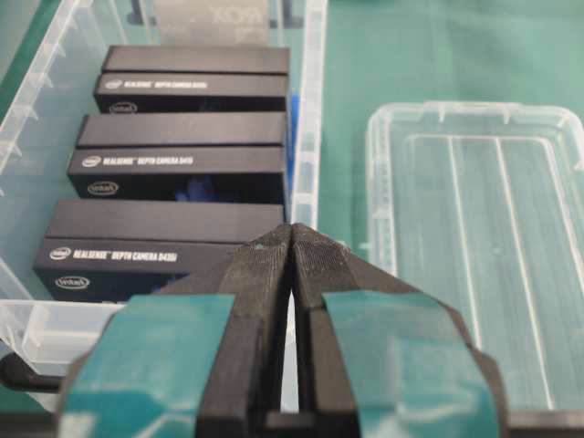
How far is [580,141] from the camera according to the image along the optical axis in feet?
1.779

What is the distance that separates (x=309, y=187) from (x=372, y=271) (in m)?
0.213

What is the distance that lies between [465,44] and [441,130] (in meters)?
0.143

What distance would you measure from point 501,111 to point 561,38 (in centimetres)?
15.9

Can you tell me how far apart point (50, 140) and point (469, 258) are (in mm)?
329

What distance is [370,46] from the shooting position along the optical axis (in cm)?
63.9

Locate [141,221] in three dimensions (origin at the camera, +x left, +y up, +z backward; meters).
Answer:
(0.087, -0.004, -0.359)

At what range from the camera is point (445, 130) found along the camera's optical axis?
0.556m

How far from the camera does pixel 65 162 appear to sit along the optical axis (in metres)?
0.406

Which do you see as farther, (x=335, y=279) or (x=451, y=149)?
(x=451, y=149)

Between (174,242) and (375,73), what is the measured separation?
13.78 inches

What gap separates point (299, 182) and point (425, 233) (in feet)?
0.661

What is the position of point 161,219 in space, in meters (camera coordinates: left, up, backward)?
(0.074, -0.003, -0.359)

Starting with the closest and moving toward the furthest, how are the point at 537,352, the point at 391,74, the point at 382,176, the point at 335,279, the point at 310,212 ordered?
the point at 335,279 < the point at 310,212 < the point at 537,352 < the point at 382,176 < the point at 391,74

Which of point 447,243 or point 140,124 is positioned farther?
point 447,243

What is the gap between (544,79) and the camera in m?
0.600

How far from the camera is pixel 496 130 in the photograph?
55.4 cm

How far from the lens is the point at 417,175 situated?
0.525 meters

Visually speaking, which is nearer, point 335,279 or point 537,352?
point 335,279

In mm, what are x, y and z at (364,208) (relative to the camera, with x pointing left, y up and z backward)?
(-72, 6, -507)

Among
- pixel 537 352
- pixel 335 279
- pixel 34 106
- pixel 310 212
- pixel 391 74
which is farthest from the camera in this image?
pixel 391 74

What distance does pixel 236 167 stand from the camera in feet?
1.256

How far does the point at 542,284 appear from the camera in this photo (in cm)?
45.6
